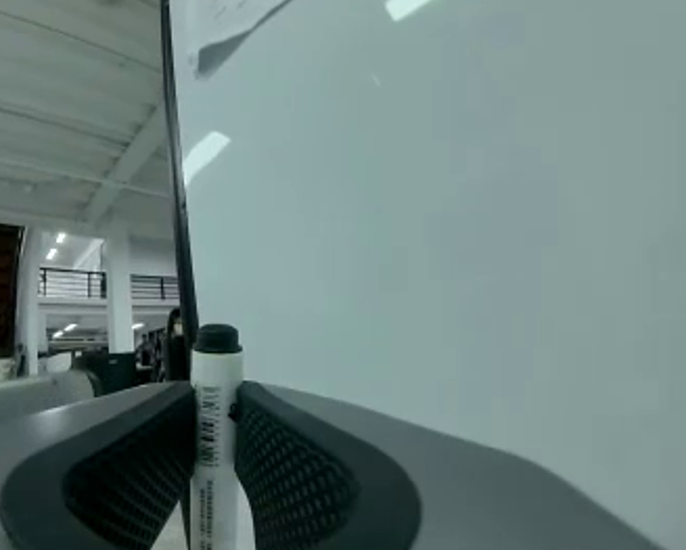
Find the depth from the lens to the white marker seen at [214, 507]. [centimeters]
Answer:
9.7
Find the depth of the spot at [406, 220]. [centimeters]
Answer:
15.9
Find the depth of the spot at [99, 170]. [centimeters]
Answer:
204.6
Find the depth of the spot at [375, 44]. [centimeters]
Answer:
16.5
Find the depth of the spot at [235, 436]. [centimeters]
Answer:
9.7
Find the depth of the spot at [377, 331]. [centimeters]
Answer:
16.4
